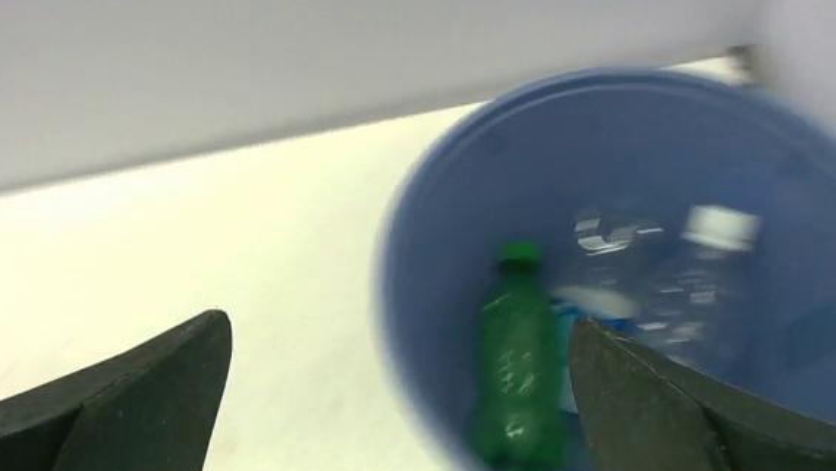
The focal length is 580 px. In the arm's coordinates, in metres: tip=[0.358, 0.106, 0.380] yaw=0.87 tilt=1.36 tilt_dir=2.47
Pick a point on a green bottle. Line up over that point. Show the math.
Green bottle: pixel (517, 427)
Spot straight below the gripper: (449, 423)
Error right in the image ≈ 0.031 m
Error up in the image ≈ 0.019 m
Image right, in the arm's axes = (cos(yaw), sin(yaw)) = (cos(0.87), sin(0.87)) = (0.645, 0.764)
Image up, in the arm's axes = (-sin(yaw), cos(yaw)) = (-0.764, 0.645)
Move = error right × image right + error up × image up = 0.031 × (0.645, 0.764) + 0.019 × (-0.764, 0.645) = (0.005, 0.036) m
Goal = tip + move = (0.358, 0.106) + (0.005, 0.036) = (0.363, 0.142) m
Length of the move = √(0.005² + 0.036²) = 0.036 m
Already lined up (within 0.02 m)? 0.036 ≥ 0.02, so no
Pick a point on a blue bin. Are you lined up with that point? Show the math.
Blue bin: pixel (656, 141)
Spot straight below the gripper: (449, 423)
Error right in the image ≈ 0.124 m
Error up in the image ≈ 0.163 m
Image right, in the arm's axes = (cos(yaw), sin(yaw)) = (cos(0.87), sin(0.87)) = (0.645, 0.764)
Image up, in the arm's axes = (-sin(yaw), cos(yaw)) = (-0.764, 0.645)
Move = error right × image right + error up × image up = 0.124 × (0.645, 0.764) + 0.163 × (-0.764, 0.645) = (-0.045, 0.200) m
Goal = tip + move = (0.358, 0.106) + (-0.045, 0.200) = (0.313, 0.306) m
Length of the move = √((-0.045)² + 0.200²) = 0.205 m
Lined up (within 0.02 m)? 0.205 ≥ 0.02, so no
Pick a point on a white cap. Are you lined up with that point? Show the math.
White cap: pixel (717, 226)
Spot straight below the gripper: (449, 423)
Error right in the image ≈ 0.153 m
Error up in the image ≈ 0.113 m
Image right, in the arm's axes = (cos(yaw), sin(yaw)) = (cos(0.87), sin(0.87)) = (0.645, 0.764)
Image up, in the arm's axes = (-sin(yaw), cos(yaw)) = (-0.764, 0.645)
Move = error right × image right + error up × image up = 0.153 × (0.645, 0.764) + 0.113 × (-0.764, 0.645) = (0.012, 0.190) m
Goal = tip + move = (0.358, 0.106) + (0.012, 0.190) = (0.370, 0.296) m
Length of the move = √(0.012² + 0.190²) = 0.190 m
Lined up (within 0.02 m)? 0.190 ≥ 0.02, so no
